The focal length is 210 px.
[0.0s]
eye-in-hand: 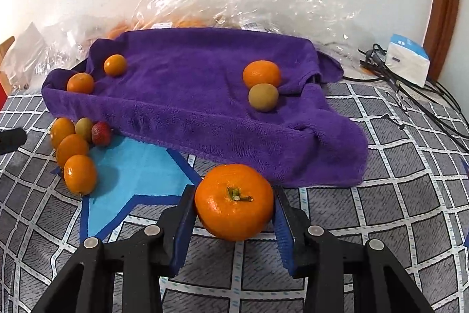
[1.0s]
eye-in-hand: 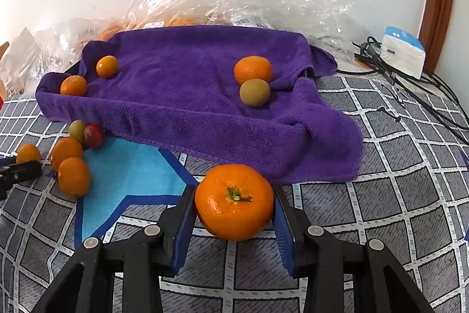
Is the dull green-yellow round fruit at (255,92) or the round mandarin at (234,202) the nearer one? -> The round mandarin.
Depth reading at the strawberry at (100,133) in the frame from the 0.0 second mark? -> That's 163 mm.
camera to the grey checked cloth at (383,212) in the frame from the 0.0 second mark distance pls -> Roughly 121 mm.
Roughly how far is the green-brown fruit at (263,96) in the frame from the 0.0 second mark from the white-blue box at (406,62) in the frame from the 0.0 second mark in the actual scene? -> Close to 304 mm.
